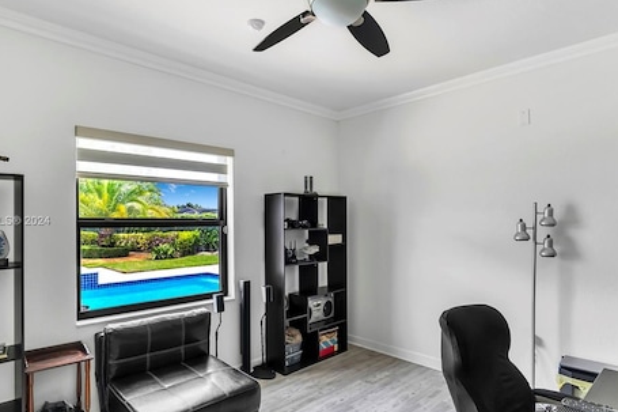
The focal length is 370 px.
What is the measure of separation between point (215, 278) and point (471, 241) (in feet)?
8.15

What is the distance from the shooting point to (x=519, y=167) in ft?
10.6

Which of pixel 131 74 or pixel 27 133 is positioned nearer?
pixel 27 133

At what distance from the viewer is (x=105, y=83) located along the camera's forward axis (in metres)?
2.88

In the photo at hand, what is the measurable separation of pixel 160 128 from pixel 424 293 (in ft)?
9.78

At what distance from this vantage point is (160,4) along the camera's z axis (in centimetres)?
237

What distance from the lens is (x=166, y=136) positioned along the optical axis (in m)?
3.20

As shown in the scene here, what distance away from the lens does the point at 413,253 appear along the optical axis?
395 cm

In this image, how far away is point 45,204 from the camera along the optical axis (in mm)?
2582

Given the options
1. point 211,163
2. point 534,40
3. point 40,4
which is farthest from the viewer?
point 211,163

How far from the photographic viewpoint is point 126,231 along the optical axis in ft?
9.97

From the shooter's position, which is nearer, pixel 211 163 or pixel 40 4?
pixel 40 4

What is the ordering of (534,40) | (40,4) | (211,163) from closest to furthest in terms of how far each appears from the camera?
(40,4) < (534,40) < (211,163)

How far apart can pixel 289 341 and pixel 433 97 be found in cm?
286

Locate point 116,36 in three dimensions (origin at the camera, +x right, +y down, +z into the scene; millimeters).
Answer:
(-1403, -1229, 2776)

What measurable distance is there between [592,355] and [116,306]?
3722 millimetres

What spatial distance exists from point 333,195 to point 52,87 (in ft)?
9.49

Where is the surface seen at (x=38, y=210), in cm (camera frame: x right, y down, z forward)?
(-184, 3, 255)

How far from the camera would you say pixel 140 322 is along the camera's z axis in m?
2.72

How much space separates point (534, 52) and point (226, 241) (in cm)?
312

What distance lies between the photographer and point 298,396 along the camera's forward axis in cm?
313

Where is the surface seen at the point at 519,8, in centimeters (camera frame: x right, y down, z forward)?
(133, -124, 240)

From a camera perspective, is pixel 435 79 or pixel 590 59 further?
pixel 435 79
